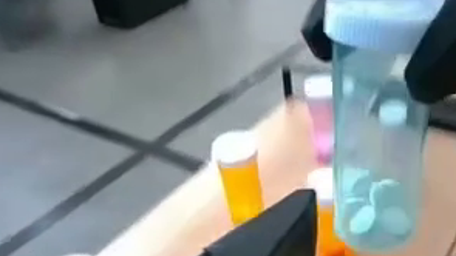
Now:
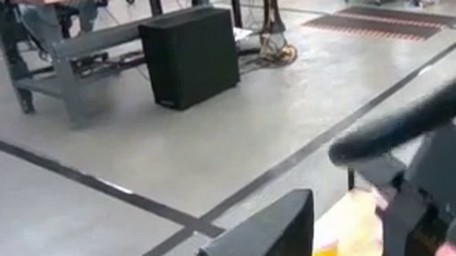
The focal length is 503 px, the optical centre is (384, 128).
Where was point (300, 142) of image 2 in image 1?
[258, 61]
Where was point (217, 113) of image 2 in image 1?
[168, 32]
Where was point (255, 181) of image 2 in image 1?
[211, 102]
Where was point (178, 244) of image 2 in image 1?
[130, 169]
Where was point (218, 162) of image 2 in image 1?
[171, 84]
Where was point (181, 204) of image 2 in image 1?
[133, 128]
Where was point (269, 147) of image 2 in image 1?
[226, 67]
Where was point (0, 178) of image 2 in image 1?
out of view
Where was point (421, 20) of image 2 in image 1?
out of view
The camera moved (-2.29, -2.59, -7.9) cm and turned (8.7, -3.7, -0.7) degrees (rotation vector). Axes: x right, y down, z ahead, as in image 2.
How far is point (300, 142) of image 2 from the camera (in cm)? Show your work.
Match in image 1: (258, 61)
Lens distortion: small
Without the rotation = (258, 61) rotated by (-8.7, 3.7, 0.7) degrees = (293, 137)
Shift in x = 293 - 300 = -7 px, too small to triangulate
Depth by eye ≈ 283.8 cm
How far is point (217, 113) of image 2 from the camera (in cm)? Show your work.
Match in image 1: (168, 32)
Lens distortion: small
Without the rotation = (168, 32) rotated by (-8.7, 3.7, 0.7) degrees = (210, 109)
Shift in x = 210 - 217 = -7 px, too small to triangulate
Depth by eye ≈ 320.6 cm
